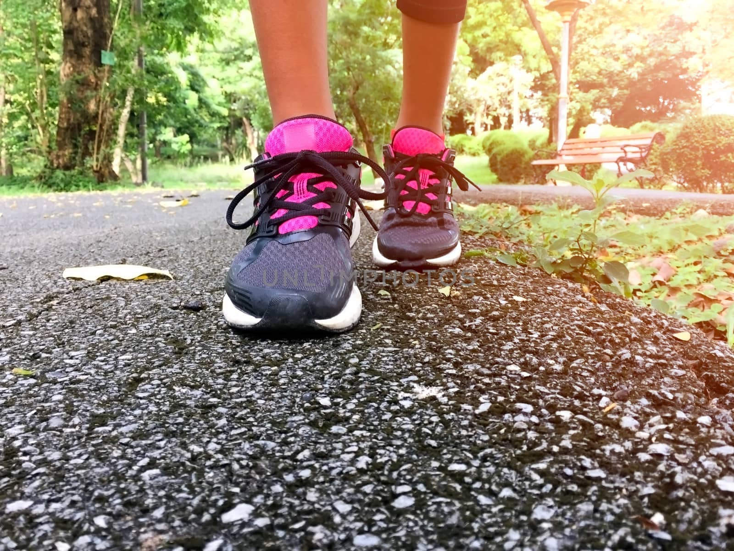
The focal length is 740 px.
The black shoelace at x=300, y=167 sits 552 millimetres from the camera.
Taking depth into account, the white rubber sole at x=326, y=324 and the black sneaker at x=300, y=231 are 79 millimetres apart.
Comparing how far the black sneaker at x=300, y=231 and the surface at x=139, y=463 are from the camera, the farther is the black sneaker at x=300, y=231.
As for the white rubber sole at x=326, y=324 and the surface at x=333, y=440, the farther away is the white rubber sole at x=326, y=324.
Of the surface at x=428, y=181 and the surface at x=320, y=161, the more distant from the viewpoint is the surface at x=428, y=181.
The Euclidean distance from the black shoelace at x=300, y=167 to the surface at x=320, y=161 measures 17 millimetres.
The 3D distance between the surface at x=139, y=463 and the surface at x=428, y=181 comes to 415 millimetres.
